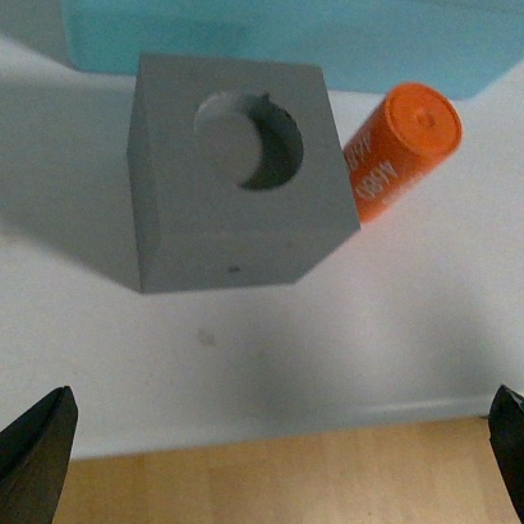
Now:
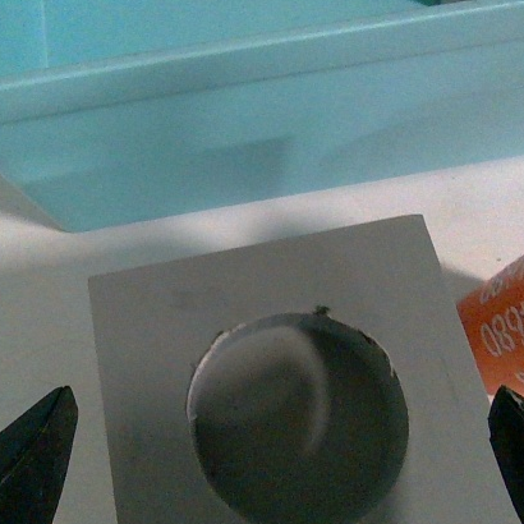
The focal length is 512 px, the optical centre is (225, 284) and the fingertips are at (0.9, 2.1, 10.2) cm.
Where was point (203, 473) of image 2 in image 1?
[200, 154]
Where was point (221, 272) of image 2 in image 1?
[215, 67]
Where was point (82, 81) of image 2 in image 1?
out of view
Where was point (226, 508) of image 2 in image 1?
[211, 171]
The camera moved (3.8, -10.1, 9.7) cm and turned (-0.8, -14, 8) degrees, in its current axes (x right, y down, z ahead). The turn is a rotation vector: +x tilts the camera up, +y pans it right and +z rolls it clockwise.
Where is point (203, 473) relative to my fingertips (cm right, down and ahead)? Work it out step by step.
Same point in image 1: (200, 154)
Lens distortion: small
Without the rotation = (200, 154) rotated by (0.8, 14, -8) degrees = (307, 140)
Parallax in y = 140 - 473 = -333 px
Pixels from centre = 140 - 284 = -144 px
Depth = (focal length · move down - pixels from centre · move ahead) / parallax = (512 · (-10.1) - (-144) · 9.7) / (-333) = (-5171.2 - (-1396.8)) / (-333) = -3774.4 / (-333) = 11.3 cm
Right of the camera = (x - centre x) · depth / focal length = (203 - 225) · 11.3 / 512 = -0.5 cm
Down from the camera = (y - centre y) · depth / focal length = (473 - 284) · 11.3 / 512 = 4.2 cm
From the fingertips = (right, down, depth) - fingertips = (-0.5, 4.2, 11.3) - (0.9, 2.1, 10.2) = (-1.4, 2.1, 1.1) cm
Would closing now pinch that exact spot? no
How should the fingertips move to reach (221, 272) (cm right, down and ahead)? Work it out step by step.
Same point in image 1: (215, 67)
Lens distortion: small
Without the rotation = (215, 67) rotated by (0.8, 14, -8) degrees = (310, 49)
Parallax in y = 49 - 272 = -223 px
Pixels from centre = 49 - 284 = -235 px
Depth = (focal length · move down - pixels from centre · move ahead) / parallax = (512 · (-10.1) - (-235) · 9.7) / (-223) = (-5171.2 - (-2279.5)) / (-223) = -2891.7 / (-223) = 13.0 cm
Right of the camera = (x - centre x) · depth / focal length = (221 - 225) · 13.0 / 512 = -0.1 cm
Down from the camera = (y - centre y) · depth / focal length = (272 - 284) · 13.0 / 512 = -0.3 cm
From the fingertips = (right, down, depth) - fingertips = (-0.1, -0.3, 13.0) - (0.9, 2.1, 10.2) = (-1.0, -2.4, 2.8) cm
Would closing now pinch that exact spot? no
